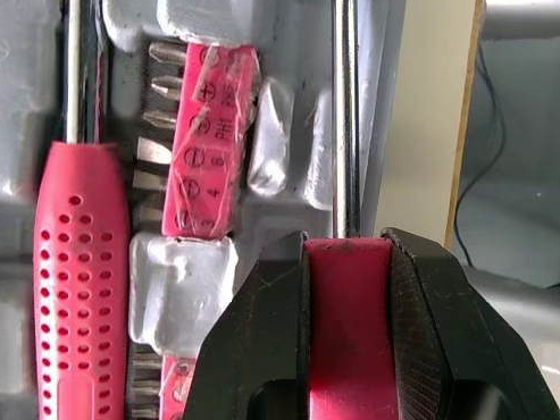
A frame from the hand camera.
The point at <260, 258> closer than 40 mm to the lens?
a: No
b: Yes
a
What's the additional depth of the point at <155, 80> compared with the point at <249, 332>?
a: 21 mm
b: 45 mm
b
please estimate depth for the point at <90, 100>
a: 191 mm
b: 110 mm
b
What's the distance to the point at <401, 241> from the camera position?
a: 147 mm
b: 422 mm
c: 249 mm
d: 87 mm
d
